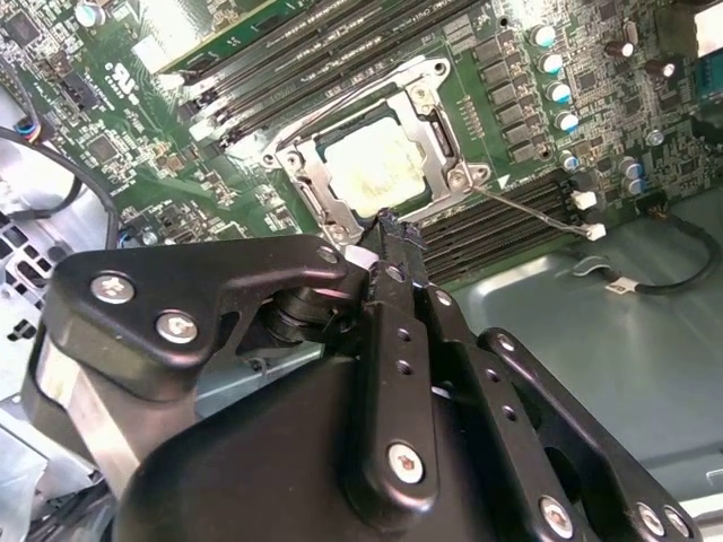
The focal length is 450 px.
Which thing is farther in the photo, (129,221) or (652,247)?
(129,221)

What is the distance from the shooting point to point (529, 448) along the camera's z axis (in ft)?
0.249

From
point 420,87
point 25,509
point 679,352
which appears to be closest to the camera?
point 679,352

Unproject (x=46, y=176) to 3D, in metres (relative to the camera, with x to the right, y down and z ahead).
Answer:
(-0.178, -0.053, 0.252)

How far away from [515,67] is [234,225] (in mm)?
163

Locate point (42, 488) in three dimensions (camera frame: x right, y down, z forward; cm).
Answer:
(-18.1, 12.5, 25.3)

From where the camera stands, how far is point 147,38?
0.657 ft

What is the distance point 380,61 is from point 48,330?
17.9 cm

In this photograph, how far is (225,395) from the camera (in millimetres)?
303

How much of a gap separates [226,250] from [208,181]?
158 mm

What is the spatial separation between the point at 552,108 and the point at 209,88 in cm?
16.2

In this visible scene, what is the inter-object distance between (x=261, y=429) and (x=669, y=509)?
3.03 inches

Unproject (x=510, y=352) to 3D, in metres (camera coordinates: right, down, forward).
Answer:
(0.038, 0.021, 0.112)

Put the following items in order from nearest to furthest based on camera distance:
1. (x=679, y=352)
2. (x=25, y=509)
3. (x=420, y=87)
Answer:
(x=679, y=352)
(x=420, y=87)
(x=25, y=509)

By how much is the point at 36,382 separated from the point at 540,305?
0.219 metres

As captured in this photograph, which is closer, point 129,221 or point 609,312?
point 609,312

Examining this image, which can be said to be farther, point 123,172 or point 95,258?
point 123,172

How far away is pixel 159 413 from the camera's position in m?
0.067

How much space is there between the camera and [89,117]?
0.220 meters

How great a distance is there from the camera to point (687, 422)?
156mm

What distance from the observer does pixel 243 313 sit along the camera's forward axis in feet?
0.307

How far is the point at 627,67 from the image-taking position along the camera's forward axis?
201 millimetres

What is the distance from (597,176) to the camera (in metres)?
0.228
